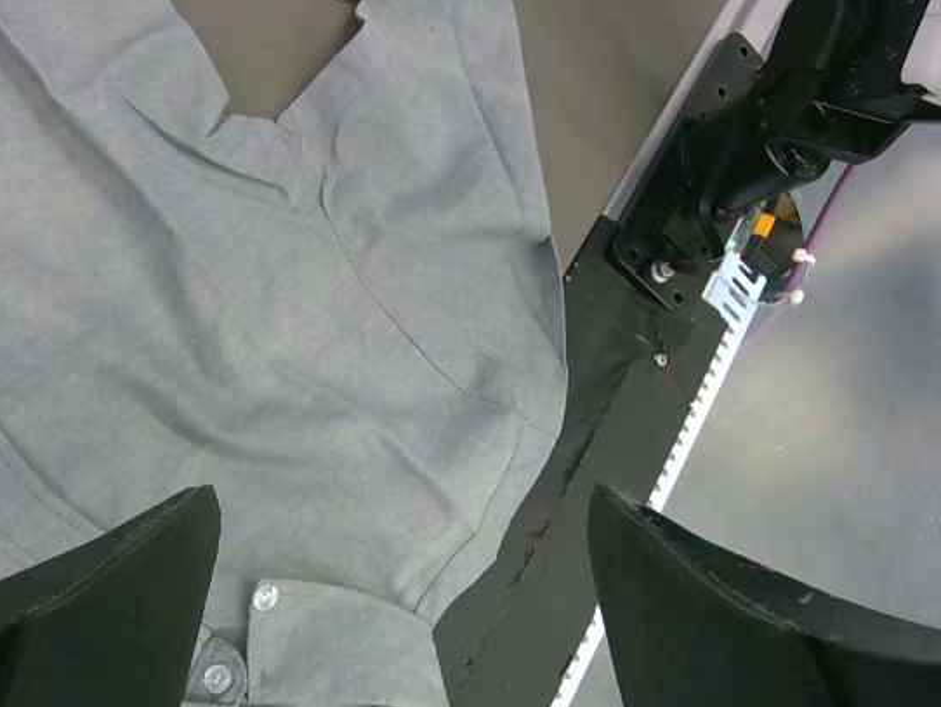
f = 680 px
[INFO] fingertips to the garment located at (117, 294) (centimeters): 18.9
